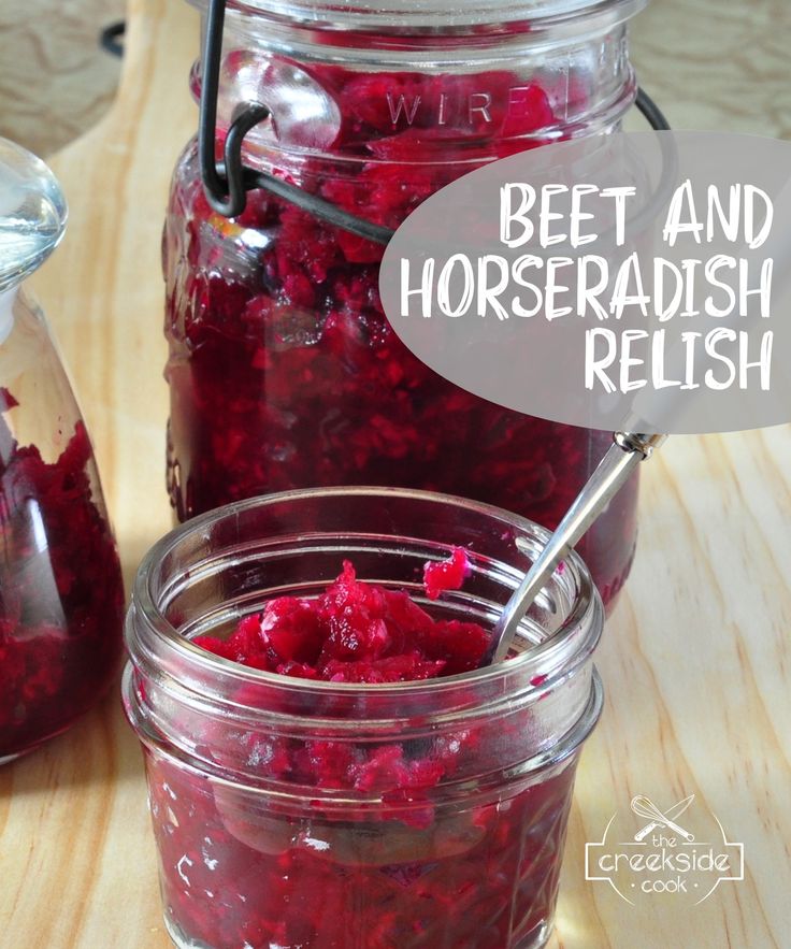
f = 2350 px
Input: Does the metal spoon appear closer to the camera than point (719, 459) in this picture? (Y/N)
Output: Y.
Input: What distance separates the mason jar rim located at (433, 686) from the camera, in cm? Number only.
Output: 32.7
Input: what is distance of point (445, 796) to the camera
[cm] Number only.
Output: 33.1
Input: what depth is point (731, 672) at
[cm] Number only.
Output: 41.9
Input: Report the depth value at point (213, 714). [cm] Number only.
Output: 33.5
